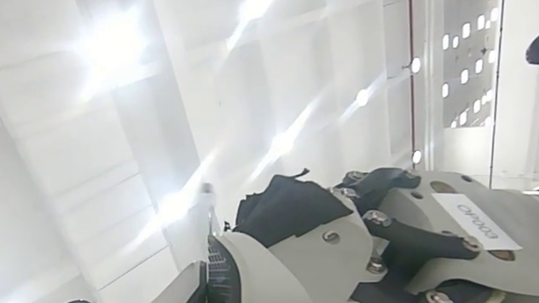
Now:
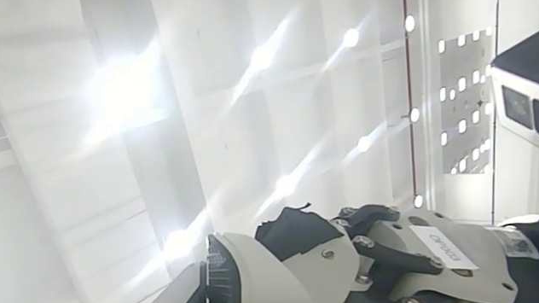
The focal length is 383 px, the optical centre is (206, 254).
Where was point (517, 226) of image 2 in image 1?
out of view
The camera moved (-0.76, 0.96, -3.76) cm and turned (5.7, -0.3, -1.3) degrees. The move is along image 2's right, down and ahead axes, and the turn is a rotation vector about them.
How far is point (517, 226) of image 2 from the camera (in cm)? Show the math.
Match in image 1: out of view, so can't triangulate
Estimated depth ≈ 23.7 cm
